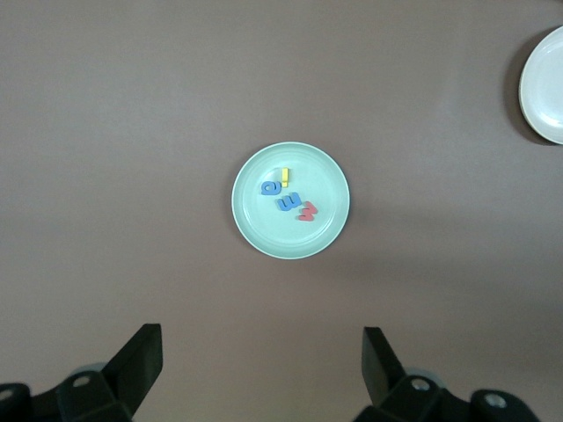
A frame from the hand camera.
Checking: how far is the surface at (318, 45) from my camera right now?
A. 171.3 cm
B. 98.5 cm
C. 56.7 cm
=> C
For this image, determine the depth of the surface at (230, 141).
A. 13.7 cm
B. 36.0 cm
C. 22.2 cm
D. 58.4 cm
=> D
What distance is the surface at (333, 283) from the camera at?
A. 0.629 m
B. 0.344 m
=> A
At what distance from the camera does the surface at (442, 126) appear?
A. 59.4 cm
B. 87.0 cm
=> A
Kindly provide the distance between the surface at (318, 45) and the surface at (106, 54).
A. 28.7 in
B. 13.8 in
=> B
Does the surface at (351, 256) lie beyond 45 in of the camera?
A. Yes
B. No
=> B
